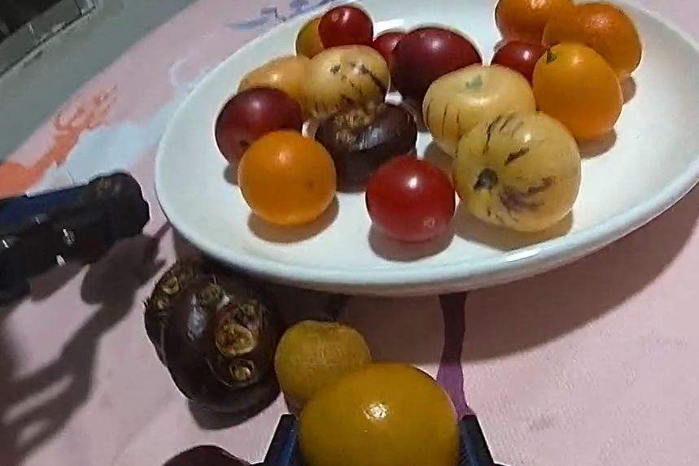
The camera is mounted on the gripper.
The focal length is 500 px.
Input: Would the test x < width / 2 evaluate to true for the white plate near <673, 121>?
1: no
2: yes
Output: 1
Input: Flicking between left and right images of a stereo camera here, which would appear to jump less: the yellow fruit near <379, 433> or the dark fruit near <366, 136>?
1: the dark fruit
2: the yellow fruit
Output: 1
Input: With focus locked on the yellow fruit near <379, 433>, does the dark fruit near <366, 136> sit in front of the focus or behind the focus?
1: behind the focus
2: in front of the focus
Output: 1
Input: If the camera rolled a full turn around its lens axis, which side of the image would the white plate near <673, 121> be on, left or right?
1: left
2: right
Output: 2
